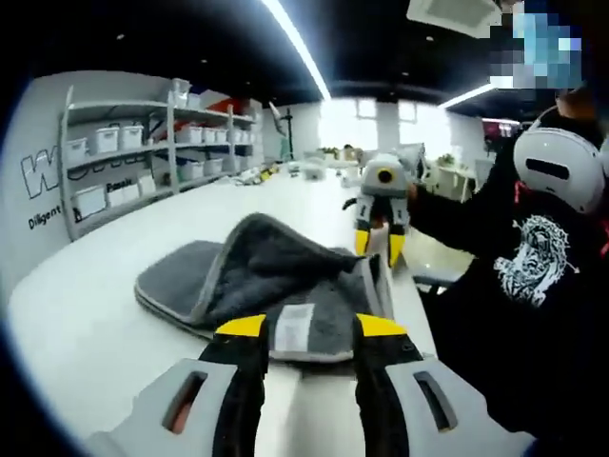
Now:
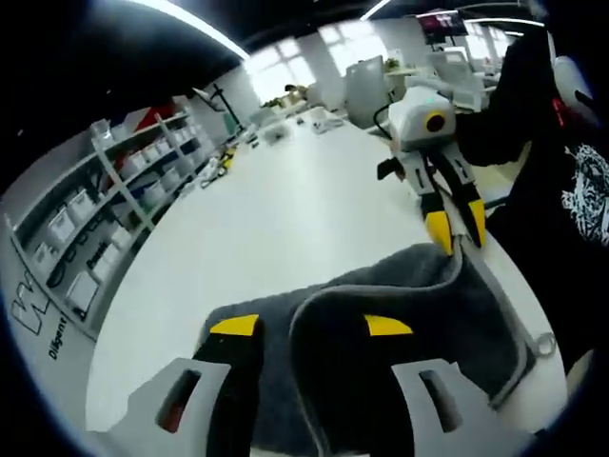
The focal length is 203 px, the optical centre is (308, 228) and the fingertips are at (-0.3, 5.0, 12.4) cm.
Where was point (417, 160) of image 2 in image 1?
[368, 201]
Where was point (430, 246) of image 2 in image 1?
[349, 252]
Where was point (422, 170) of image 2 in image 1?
[368, 207]
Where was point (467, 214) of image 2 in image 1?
[387, 245]
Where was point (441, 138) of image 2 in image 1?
[390, 191]
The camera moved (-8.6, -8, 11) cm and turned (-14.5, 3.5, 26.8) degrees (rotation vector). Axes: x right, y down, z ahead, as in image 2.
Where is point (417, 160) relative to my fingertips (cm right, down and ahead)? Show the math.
Same point in image 1: (368, 201)
Lens distortion: too large to triangulate
Depth by eye ~ 19.9 cm
Right of the camera ~ 12.4 cm
Down from the camera ~ -7.8 cm
Offset = (right, down, depth) - fingertips = (12.4, -7.8, 19.9) - (-0.3, 5.0, 12.4) = (12.7, -12.8, 7.5) cm
If I closed now, would that point be between the fingertips? no
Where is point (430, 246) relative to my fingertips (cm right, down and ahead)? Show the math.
Same point in image 1: (349, 252)
Lens distortion: too large to triangulate
Depth by eye ~ 17.8 cm
Right of the camera ~ 12.3 cm
Down from the camera ~ 1.8 cm
Offset = (right, down, depth) - fingertips = (12.3, 1.8, 17.8) - (-0.3, 5.0, 12.4) = (12.6, -3.2, 5.4) cm
If I closed now, would that point be between the fingertips? no
